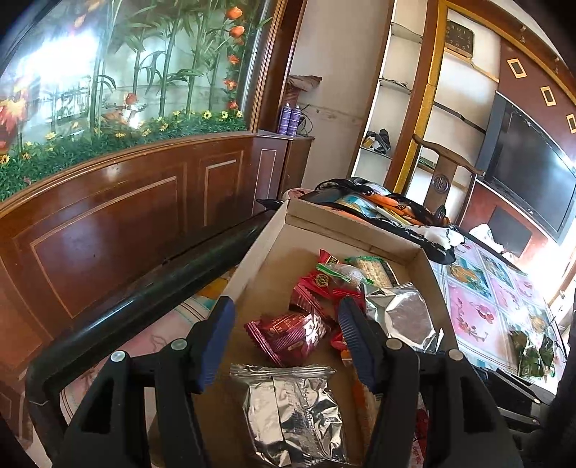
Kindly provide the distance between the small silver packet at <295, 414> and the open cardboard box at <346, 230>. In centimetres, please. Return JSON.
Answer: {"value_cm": 23.6}
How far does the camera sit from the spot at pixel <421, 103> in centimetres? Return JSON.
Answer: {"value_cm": 105.3}
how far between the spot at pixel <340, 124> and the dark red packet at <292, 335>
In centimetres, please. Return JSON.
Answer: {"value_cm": 169.6}
